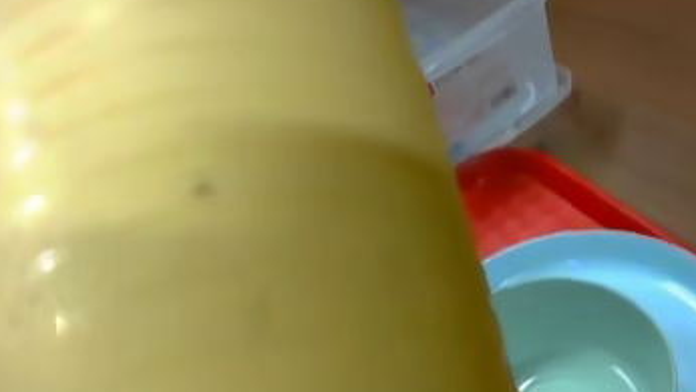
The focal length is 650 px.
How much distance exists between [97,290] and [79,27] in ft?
0.102

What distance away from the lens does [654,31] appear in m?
0.547

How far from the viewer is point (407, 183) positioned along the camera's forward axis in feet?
0.246

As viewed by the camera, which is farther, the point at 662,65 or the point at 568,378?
the point at 662,65

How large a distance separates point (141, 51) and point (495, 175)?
44.2 cm

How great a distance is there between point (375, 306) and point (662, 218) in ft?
1.278

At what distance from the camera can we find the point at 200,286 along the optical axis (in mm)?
61

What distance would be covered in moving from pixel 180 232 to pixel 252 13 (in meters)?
0.028

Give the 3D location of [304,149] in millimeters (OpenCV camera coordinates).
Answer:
(-4, -5, 69)

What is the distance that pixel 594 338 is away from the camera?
0.344 m

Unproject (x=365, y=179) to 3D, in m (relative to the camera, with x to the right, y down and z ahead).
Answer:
(0.002, -0.002, 0.071)

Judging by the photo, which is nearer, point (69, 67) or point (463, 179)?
point (69, 67)

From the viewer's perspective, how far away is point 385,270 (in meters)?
0.068

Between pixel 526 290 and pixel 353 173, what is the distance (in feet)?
0.961

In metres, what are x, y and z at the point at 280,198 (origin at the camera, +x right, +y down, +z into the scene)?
(-0.007, 0.000, 0.066)

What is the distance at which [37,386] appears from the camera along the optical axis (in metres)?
0.061

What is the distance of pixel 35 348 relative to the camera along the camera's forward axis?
0.062 meters

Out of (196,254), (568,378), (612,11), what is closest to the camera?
(196,254)

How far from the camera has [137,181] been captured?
0.065m

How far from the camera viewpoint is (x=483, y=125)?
0.509 m

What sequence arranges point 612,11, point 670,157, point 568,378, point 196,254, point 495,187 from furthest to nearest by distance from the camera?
point 612,11, point 495,187, point 670,157, point 568,378, point 196,254
